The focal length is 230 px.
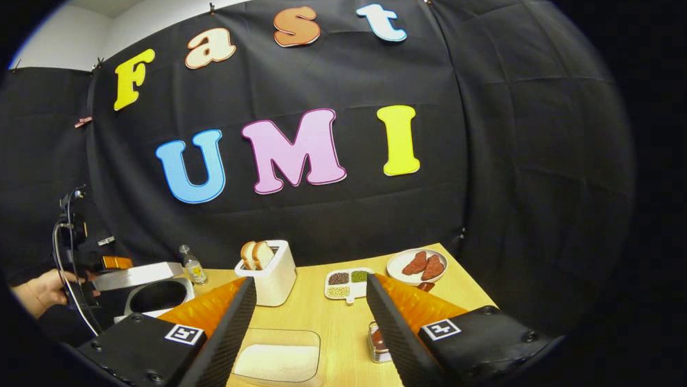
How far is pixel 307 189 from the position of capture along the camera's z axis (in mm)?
846

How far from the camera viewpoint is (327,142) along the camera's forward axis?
81.1 cm

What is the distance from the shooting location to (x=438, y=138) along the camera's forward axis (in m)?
0.875

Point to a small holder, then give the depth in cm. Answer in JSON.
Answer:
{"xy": [377, 341], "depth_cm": 37.6}

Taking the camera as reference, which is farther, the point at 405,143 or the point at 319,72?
the point at 405,143

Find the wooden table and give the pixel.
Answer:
(342, 376)

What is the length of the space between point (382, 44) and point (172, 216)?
4.182 feet

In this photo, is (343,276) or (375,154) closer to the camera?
(343,276)

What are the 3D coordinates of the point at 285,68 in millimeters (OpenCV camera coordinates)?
(-208, -553, 717)

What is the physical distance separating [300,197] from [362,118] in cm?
42.4

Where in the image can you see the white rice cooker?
(154, 290)

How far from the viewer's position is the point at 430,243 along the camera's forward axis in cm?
99.4

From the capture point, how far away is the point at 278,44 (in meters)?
0.681

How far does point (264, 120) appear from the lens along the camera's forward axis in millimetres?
758

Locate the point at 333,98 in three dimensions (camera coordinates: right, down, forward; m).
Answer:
(-0.028, -0.406, 0.775)

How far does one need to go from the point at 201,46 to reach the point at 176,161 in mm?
620

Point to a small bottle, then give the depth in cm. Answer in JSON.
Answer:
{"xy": [190, 265], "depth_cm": 64.0}

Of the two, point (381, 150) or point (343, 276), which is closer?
point (343, 276)

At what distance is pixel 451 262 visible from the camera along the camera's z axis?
67.0 centimetres

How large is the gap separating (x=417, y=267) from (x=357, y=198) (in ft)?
1.255

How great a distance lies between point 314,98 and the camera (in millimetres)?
764
